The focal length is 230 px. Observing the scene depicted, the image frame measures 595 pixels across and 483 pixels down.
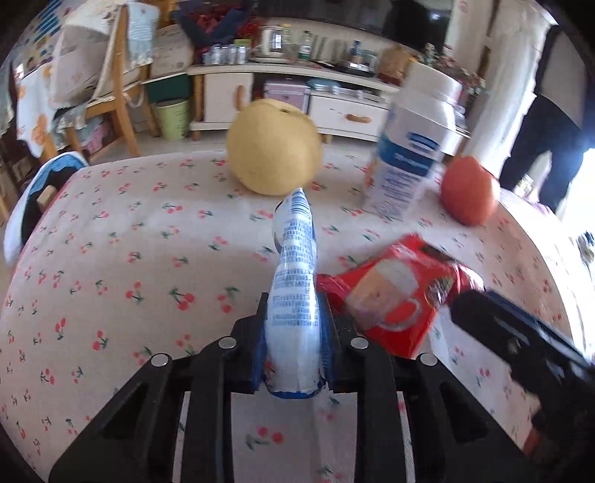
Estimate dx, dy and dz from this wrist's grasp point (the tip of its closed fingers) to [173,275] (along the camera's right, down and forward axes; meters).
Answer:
(-0.080, -0.013, 0.006)

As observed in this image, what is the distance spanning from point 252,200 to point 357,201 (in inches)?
3.79

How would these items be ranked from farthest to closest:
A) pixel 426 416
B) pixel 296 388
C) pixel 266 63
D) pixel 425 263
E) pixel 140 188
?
pixel 266 63 > pixel 140 188 > pixel 425 263 > pixel 296 388 > pixel 426 416

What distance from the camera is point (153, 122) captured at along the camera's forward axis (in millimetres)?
1092

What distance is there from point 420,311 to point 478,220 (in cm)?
18.9

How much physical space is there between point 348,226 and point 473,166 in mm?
161

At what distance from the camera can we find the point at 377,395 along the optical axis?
0.165 ft

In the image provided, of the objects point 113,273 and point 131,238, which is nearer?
point 113,273

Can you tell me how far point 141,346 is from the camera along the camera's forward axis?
0.335 ft

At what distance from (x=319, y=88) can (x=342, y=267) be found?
1.198 meters

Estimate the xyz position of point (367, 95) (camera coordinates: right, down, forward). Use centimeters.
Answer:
(40.9, -82.5, 103.6)

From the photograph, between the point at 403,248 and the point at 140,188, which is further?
the point at 140,188

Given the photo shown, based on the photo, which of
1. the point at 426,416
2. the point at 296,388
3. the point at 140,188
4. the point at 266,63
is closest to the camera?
the point at 426,416

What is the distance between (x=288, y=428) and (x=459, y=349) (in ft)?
0.422

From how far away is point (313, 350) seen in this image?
0.078 metres

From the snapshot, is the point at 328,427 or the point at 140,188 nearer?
the point at 328,427

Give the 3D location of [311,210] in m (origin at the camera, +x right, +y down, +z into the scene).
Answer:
(0.015, -0.027, 0.191)

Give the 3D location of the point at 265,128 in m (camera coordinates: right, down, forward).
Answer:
(-0.021, -0.083, 0.151)

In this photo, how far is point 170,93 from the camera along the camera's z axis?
948 millimetres

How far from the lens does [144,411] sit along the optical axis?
4.0 cm

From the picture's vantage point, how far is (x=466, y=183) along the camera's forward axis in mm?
182

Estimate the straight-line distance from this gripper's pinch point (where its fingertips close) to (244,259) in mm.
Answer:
46

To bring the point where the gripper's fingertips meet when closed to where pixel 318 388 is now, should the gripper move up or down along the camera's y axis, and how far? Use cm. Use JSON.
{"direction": "down", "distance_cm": 1.9}

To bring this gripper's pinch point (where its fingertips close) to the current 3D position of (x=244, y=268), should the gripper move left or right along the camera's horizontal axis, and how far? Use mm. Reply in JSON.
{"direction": "left", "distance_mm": 33}

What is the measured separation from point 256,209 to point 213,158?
0.325ft

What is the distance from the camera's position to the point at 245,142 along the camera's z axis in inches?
6.13

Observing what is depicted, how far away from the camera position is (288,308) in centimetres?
8.4
